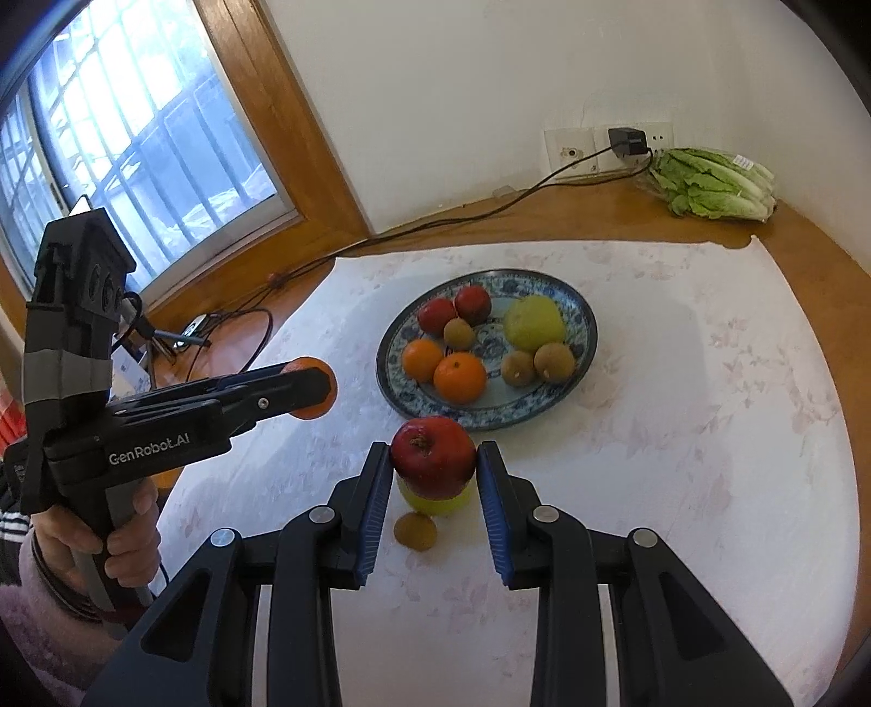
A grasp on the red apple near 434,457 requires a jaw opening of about 3 cm.
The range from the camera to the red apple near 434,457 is 11 cm.
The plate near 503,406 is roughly 17 cm across.
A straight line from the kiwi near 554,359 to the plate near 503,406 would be 5 cm long.
